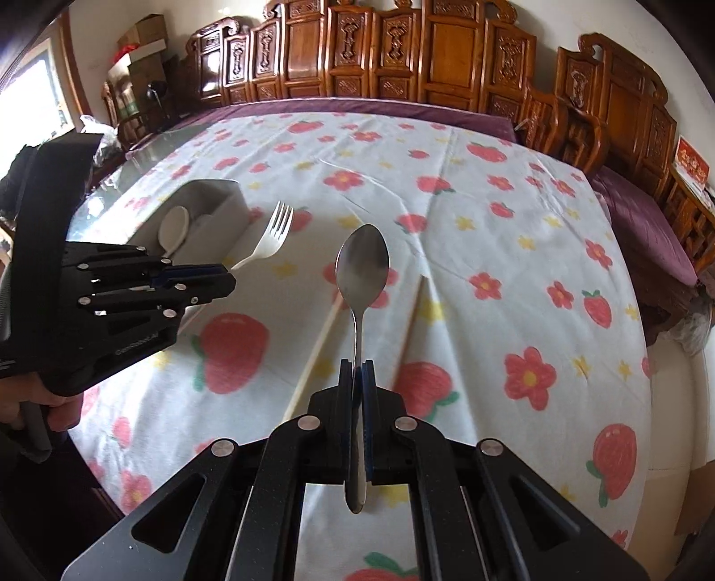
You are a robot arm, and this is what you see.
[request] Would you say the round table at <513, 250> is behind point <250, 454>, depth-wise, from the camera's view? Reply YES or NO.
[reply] YES
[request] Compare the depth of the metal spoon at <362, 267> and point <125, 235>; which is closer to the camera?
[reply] I'd say the metal spoon at <362, 267>.
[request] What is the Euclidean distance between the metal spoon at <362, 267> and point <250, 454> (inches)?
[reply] That's roughly 4.0 inches.
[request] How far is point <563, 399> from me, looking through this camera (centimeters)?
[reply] 17.7 centimeters, roughly.
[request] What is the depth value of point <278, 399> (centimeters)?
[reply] Depth: 19.8 centimeters.
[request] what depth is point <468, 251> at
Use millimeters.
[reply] Roughly 274 millimeters.
